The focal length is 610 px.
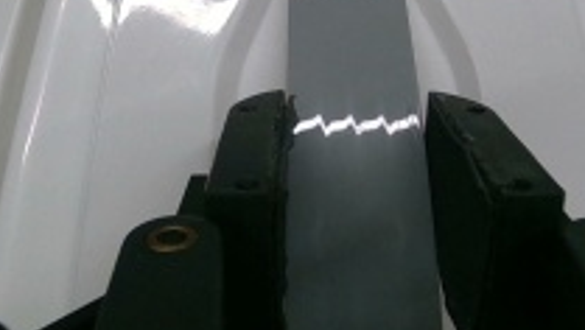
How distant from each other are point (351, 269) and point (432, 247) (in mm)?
13

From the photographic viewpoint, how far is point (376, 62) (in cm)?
12.3

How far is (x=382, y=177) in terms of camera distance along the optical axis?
104mm

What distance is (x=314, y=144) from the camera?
0.358 ft

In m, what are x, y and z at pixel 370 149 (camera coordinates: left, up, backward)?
(-0.014, 0.003, -0.109)

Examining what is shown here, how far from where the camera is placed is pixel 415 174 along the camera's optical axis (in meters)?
0.105

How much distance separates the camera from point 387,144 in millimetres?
109

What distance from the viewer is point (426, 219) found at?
0.325 feet

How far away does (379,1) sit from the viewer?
13.5 cm

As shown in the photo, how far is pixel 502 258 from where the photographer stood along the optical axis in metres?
0.078

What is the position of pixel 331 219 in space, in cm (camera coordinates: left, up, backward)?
(-0.6, -0.9, -9.9)

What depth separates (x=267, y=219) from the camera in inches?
3.18

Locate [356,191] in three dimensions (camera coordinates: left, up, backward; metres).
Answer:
(-0.011, -0.004, -0.103)
